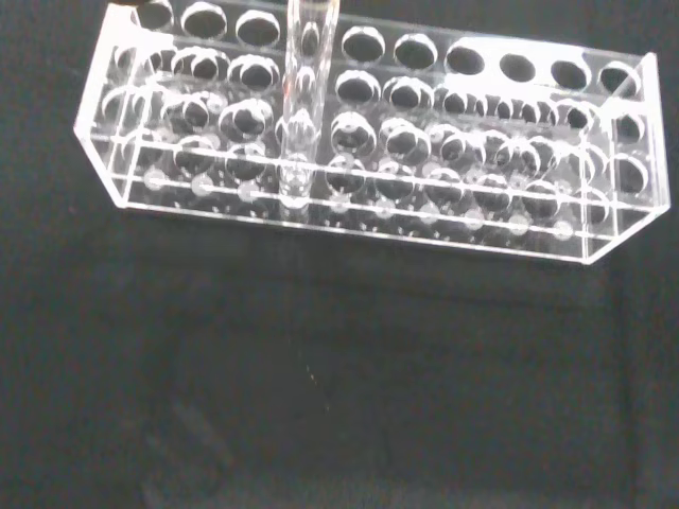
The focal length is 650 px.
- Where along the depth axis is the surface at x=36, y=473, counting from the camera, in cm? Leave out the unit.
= 28.8
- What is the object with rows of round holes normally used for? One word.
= Holding
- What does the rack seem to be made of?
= It seems to be made of clear plastic.
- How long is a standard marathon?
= About 42 kilometres
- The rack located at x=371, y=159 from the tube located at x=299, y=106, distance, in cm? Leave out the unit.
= 4.4
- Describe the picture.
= A clear rack with rows of round holes holds a single clear tube against a dark surface.
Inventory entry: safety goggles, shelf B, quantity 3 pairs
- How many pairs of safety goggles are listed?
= The entry lists 3 pairs of safety goggles.
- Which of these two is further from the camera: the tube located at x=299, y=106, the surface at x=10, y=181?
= surface at x=10, y=181
